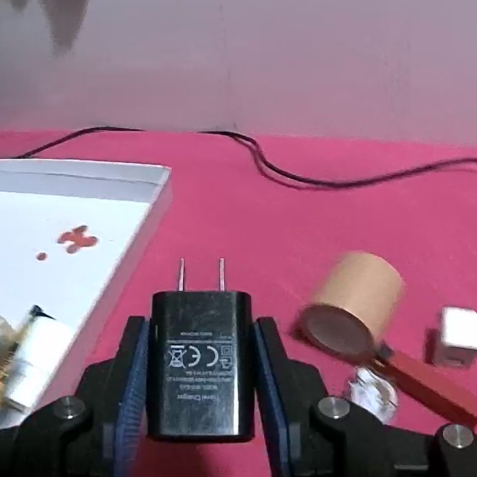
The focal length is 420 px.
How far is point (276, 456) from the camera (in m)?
0.074
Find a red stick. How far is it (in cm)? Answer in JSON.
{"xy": [436, 389], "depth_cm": 19.3}
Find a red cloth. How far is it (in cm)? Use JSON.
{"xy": [341, 202], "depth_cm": 36.2}
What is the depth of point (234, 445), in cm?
20.9
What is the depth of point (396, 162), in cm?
40.0
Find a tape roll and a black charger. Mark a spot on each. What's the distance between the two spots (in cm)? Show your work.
Tape roll: pixel (351, 300), depth ≈ 21.8 cm
Black charger: pixel (202, 365), depth ≈ 10.5 cm
Gap in the image plane ≈ 8.4 cm
Depth gap = 21.8 − 10.5 = 11.3 cm
Straight-line distance = √(gap in the image plane² + depth gap²) = √(8.4² + 11.3²) = 14.1 cm
